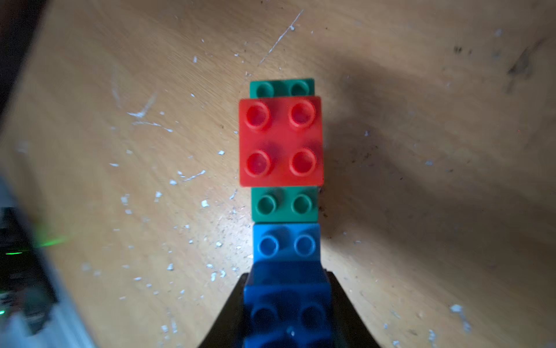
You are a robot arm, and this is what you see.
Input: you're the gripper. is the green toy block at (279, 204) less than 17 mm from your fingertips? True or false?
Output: False.
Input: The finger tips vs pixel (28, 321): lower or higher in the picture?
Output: Higher.
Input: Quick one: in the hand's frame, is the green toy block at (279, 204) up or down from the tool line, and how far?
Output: 38 mm up.
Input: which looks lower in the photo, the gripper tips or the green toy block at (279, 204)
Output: The gripper tips.
